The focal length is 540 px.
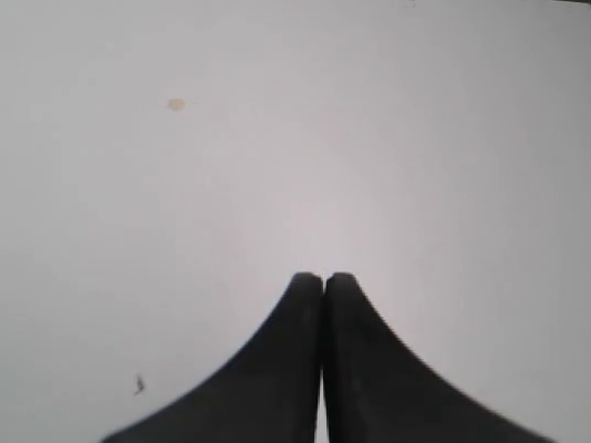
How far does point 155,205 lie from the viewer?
0.941 ft

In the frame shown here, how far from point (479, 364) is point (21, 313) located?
21.0 cm

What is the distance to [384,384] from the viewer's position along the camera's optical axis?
74 mm

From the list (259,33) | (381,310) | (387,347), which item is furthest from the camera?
(259,33)

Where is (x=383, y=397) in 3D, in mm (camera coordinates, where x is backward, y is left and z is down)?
(-70, -11, 22)

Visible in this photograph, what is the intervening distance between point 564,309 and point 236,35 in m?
0.26

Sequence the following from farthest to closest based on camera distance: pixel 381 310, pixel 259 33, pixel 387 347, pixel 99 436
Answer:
pixel 259 33 → pixel 381 310 → pixel 99 436 → pixel 387 347

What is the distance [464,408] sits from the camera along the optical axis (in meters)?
0.07

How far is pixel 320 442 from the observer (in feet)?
0.77

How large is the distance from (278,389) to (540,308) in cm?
24.6

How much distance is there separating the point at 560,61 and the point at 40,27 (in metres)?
0.36

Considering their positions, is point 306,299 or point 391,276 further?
point 391,276

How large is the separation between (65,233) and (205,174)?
2.95 inches

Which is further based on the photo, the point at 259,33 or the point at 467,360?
the point at 259,33

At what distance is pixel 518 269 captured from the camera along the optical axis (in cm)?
29.1

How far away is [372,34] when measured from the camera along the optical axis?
1.250ft

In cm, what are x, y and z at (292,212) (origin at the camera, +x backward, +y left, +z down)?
(-29.4, 0.1, -0.5)

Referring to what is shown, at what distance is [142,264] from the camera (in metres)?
0.27

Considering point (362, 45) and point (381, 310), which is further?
point (362, 45)

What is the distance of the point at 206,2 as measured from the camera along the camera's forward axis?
37.7 cm

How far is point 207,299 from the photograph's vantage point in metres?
0.26

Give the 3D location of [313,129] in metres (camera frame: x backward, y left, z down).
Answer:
(-0.328, -0.011, -0.056)

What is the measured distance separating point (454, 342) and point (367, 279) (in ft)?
0.17
